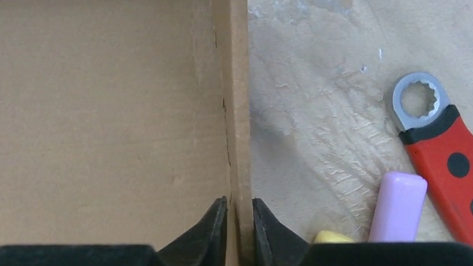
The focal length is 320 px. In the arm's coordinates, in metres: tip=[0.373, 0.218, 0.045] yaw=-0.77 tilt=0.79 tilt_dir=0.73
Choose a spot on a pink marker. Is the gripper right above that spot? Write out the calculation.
Pink marker: at (404, 187)
Where the gripper would land: (236, 186)
Gap right in the image ≈ 0.089 m
Gap up in the image ≈ 0.001 m
Image right, in the arm's axes = (cos(yaw), sin(yaw)) = (cos(-0.77), sin(-0.77)) = (0.718, -0.696)
Image up, in the arm's axes = (-sin(yaw), cos(yaw)) = (0.696, 0.718)
Move = gap right × image right + gap up × image up = 0.089 × (0.718, -0.696) + 0.001 × (0.696, 0.718) = (0.065, -0.061) m
Target = tip + move = (0.373, 0.218) + (0.065, -0.061) = (0.438, 0.157) m
Distance to move = √(0.065² + (-0.061)²) = 0.089 m
Lined up (within 0.02 m)? 0.089 ≥ 0.02, so no
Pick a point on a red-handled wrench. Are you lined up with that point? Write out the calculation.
Red-handled wrench: at (466, 191)
Where the gripper would land: (236, 186)
Gap right in the image ≈ 0.126 m
Gap up in the image ≈ -0.002 m
Image right, in the arm's axes = (cos(yaw), sin(yaw)) = (cos(-0.77), sin(-0.77)) = (0.718, -0.696)
Image up, in the arm's axes = (-sin(yaw), cos(yaw)) = (0.696, 0.718)
Move = gap right × image right + gap up × image up = 0.126 × (0.718, -0.696) + (-0.002) × (0.696, 0.718) = (0.089, -0.089) m
Target = tip + move = (0.373, 0.218) + (0.089, -0.089) = (0.462, 0.129) m
Distance to move = √(0.089² + (-0.089)²) = 0.126 m
Lined up (within 0.02 m)? 0.126 ≥ 0.02, so no
